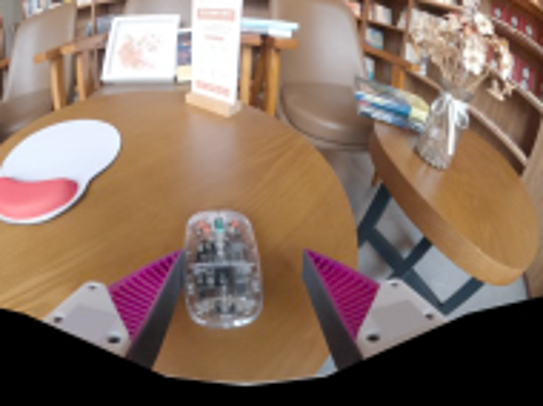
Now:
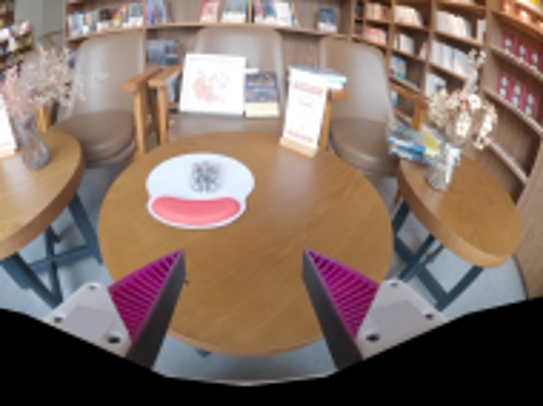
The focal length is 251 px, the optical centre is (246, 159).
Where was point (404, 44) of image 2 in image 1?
[381, 15]
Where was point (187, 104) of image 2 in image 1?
[111, 72]
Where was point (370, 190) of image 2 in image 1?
[319, 165]
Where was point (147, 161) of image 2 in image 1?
[19, 136]
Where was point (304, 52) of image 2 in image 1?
hidden
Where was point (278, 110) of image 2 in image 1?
hidden
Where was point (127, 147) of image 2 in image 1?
hidden
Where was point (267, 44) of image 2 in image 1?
out of view
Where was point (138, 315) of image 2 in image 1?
on the gripper
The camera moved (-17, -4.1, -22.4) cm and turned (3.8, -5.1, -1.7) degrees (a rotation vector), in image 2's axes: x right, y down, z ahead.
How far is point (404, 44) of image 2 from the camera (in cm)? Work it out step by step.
Same point in image 1: (381, 15)
Lens distortion: too large to triangulate
Depth by eye ~ 239.1 cm
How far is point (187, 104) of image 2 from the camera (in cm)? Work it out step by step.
Same point in image 1: (111, 72)
Lens distortion: too large to triangulate
Depth by eye ~ 113.2 cm
